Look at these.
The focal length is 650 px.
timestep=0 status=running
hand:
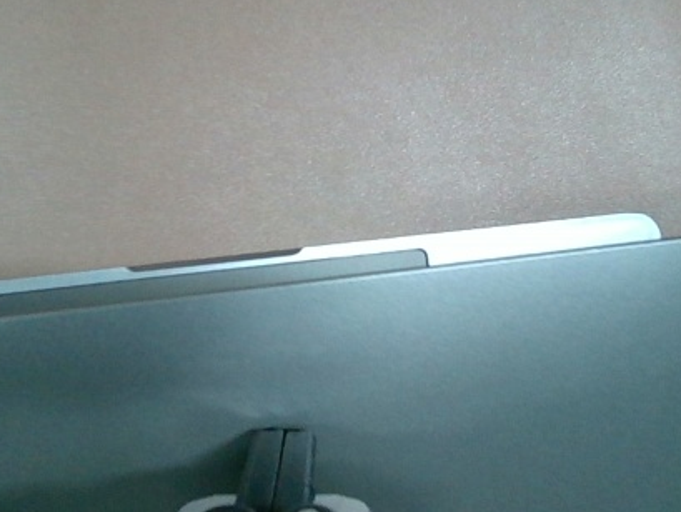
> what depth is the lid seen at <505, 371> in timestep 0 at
Approx. 0.176 m
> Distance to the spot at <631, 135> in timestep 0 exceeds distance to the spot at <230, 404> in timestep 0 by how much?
Approx. 0.062 m
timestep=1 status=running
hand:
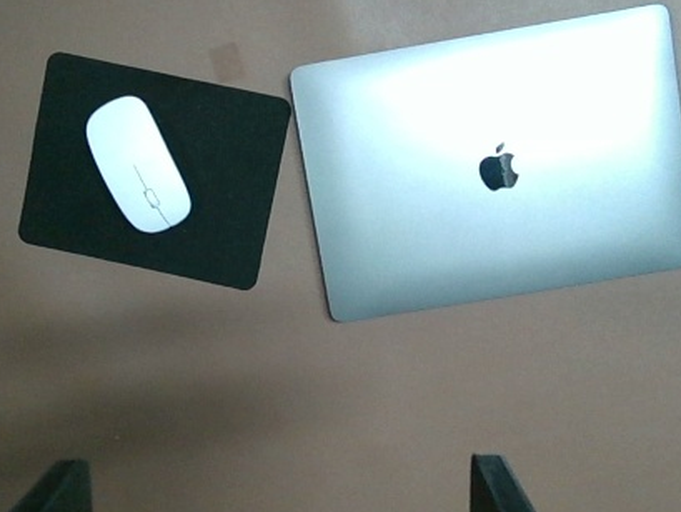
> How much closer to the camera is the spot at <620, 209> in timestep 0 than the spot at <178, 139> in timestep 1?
0.296 m
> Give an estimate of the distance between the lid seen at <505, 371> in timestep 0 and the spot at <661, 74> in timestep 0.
Approx. 0.131 m
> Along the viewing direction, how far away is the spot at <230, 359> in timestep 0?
Approx. 0.166 m
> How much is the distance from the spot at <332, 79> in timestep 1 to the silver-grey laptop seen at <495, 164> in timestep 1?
Approx. 0.148 m
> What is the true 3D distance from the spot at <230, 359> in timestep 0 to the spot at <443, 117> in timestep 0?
Approx. 0.110 m
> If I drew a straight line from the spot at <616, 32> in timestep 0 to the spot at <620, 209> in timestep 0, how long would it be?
Approx. 0.063 m
